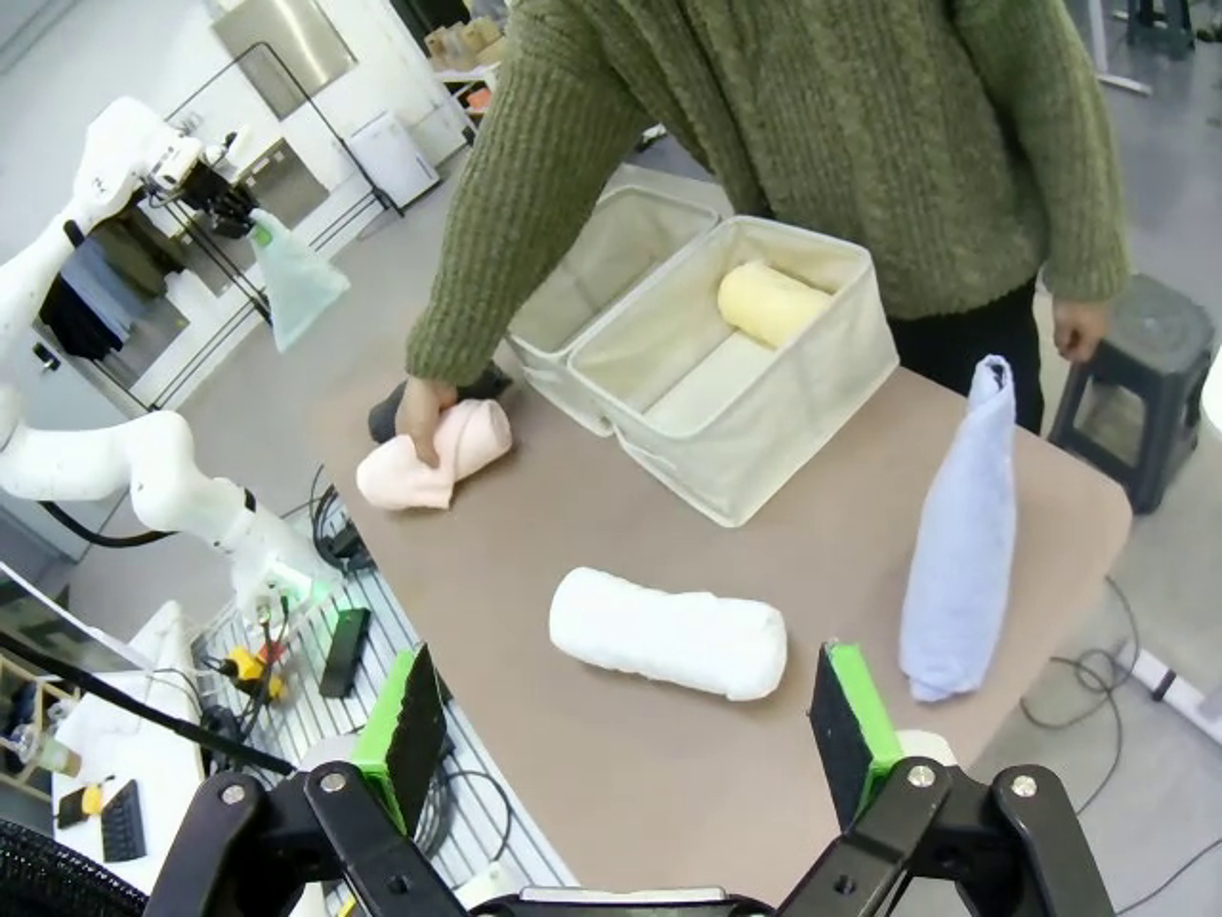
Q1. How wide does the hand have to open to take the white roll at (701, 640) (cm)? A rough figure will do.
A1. 7 centimetres.

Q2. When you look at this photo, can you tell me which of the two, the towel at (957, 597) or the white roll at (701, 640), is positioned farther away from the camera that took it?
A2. The white roll.

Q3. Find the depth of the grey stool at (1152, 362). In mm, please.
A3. 1038 millimetres.

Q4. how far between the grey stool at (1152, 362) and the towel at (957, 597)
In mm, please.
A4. 1007 millimetres.

